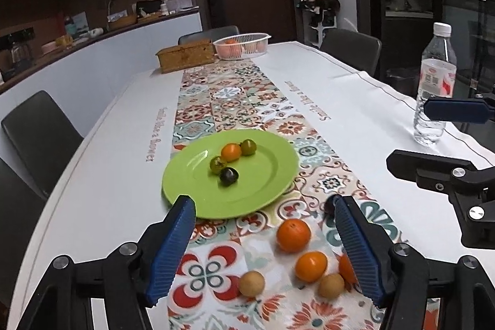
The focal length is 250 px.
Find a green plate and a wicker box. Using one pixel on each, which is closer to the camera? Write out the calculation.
Green plate: pixel (252, 196), depth ≈ 34.6 cm
Wicker box: pixel (185, 57), depth ≈ 104.5 cm
Compare the depths: 34.6 < 104.5
Closer to the camera: green plate
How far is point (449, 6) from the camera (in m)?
1.092
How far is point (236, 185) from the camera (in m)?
0.378
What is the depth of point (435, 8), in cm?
114.4
